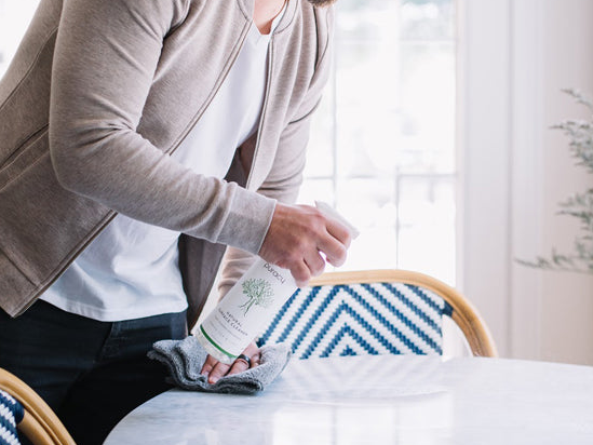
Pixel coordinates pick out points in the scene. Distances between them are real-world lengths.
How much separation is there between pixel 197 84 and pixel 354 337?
0.72 meters

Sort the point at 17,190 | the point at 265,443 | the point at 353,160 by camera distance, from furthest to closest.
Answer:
the point at 353,160, the point at 17,190, the point at 265,443

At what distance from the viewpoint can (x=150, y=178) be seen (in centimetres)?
118

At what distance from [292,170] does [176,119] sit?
379 mm

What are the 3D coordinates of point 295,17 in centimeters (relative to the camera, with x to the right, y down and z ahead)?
(0, -31, 147)

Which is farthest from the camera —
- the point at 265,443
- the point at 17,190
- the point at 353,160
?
the point at 353,160

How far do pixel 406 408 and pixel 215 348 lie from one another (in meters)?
0.26

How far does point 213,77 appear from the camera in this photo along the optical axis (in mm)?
1336

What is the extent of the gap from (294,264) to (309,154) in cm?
133

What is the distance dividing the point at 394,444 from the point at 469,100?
5.22 feet

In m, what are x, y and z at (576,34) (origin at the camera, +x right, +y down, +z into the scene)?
(0.74, -0.50, 2.58)

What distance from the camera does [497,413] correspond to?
1.20 metres

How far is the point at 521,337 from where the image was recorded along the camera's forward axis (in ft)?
8.48

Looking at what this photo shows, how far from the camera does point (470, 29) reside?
2527 mm

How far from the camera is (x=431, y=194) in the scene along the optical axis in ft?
8.47

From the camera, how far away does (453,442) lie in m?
1.08

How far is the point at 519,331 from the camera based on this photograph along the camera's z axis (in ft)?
8.48

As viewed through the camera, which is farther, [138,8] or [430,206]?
[430,206]

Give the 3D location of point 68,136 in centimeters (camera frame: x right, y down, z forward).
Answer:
(-27, -10, 117)

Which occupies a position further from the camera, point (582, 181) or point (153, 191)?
point (582, 181)

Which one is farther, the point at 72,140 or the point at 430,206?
the point at 430,206

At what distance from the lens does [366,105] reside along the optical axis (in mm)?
2528

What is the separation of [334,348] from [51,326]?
0.64m
